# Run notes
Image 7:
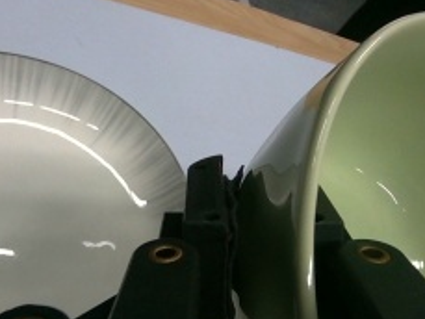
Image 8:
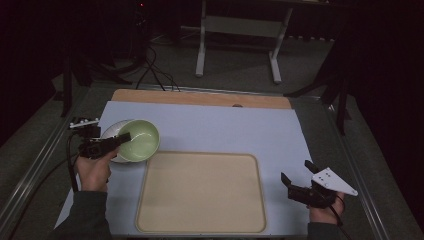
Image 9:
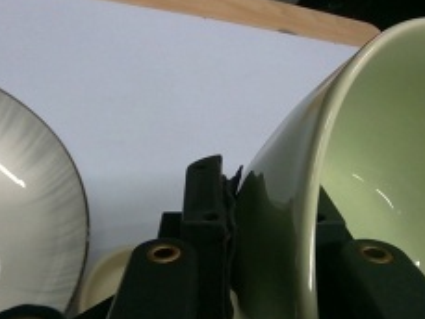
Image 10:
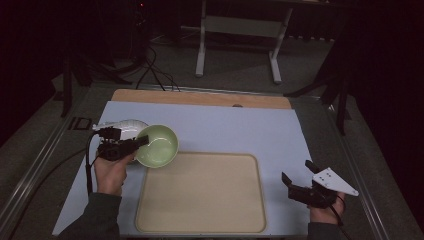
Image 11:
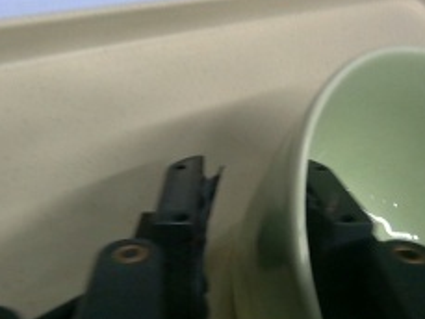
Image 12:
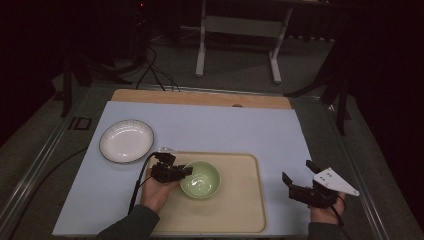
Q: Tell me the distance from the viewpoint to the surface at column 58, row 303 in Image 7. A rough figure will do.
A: 7in.
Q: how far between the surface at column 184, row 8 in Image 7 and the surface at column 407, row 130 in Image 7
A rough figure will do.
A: 13in.
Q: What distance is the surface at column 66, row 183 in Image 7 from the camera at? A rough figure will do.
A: 9in.
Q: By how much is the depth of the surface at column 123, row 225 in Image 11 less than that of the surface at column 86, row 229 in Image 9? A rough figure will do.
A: 3in.
